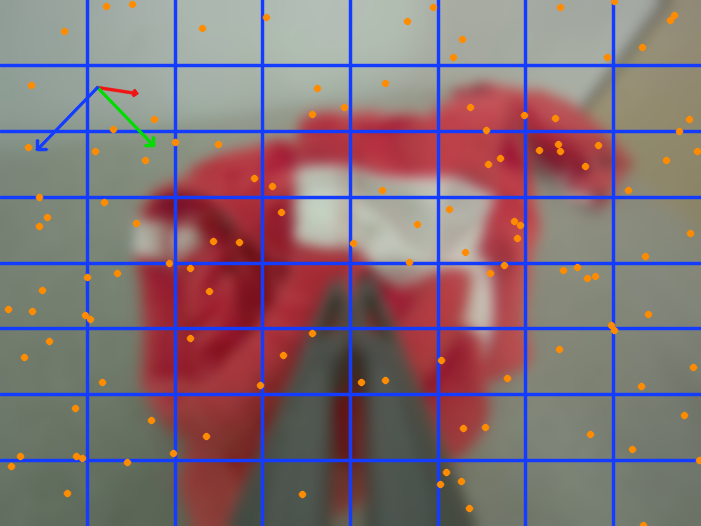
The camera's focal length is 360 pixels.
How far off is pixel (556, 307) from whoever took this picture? around 235 mm
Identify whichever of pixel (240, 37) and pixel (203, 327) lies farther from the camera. pixel (240, 37)
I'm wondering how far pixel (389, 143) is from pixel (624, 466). around 209 mm
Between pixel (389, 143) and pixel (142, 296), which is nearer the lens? pixel (389, 143)
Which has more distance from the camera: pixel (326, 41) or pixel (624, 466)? pixel (326, 41)
